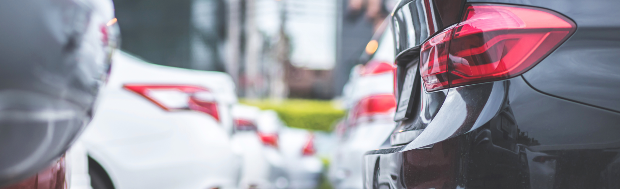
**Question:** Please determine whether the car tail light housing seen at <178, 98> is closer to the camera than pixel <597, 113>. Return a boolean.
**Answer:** False

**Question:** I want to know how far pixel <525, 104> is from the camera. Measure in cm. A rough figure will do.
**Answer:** About 208 centimeters.

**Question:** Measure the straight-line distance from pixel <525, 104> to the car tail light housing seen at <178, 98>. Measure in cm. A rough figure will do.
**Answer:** About 162 centimeters.

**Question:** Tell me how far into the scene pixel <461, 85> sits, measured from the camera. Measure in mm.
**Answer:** About 2126 millimeters.

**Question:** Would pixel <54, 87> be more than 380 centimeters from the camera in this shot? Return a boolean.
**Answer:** False

